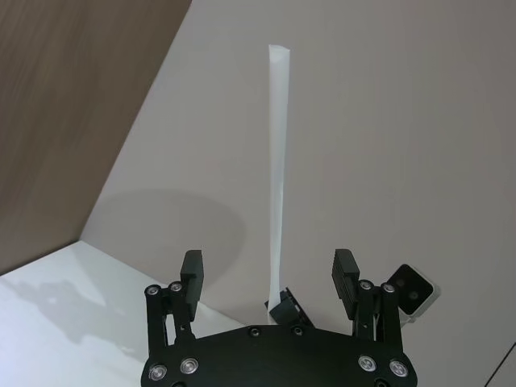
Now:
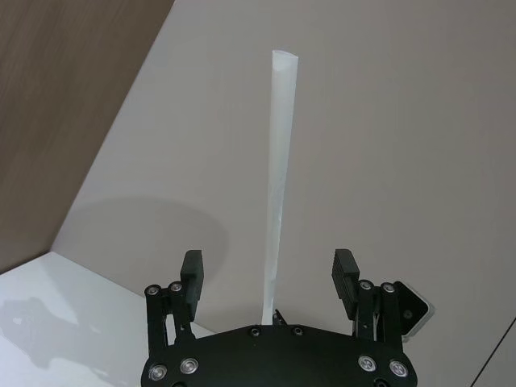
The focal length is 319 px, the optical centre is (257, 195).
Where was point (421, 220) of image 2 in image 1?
[437, 211]
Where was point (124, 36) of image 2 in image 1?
[146, 36]
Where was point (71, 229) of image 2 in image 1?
[98, 219]
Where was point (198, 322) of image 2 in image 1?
[217, 309]
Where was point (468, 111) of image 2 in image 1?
[487, 101]
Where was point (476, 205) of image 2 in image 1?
[495, 197]
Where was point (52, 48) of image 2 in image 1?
[81, 49]
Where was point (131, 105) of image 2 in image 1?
[152, 101]
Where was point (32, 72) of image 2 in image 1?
[64, 71]
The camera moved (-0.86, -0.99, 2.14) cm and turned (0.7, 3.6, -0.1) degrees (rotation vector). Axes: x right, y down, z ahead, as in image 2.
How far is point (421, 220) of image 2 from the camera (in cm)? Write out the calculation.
Match in image 1: (437, 211)
Lens distortion: small
With the camera's turn undone = (437, 211) rotated by (-0.7, -3.6, 0.1) degrees = (412, 215)
Disparity in x = 412 - 421 = -9 px, too small to triangulate
Depth by eye: about 67.4 cm
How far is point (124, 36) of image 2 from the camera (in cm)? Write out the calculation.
Match in image 1: (146, 36)
Lens distortion: small
With the camera's turn undone = (146, 36) rotated by (-0.7, -3.6, 0.1) degrees = (124, 37)
Disparity in y = 37 - 36 = 1 px, too small to triangulate
Depth by eye: about 53.4 cm
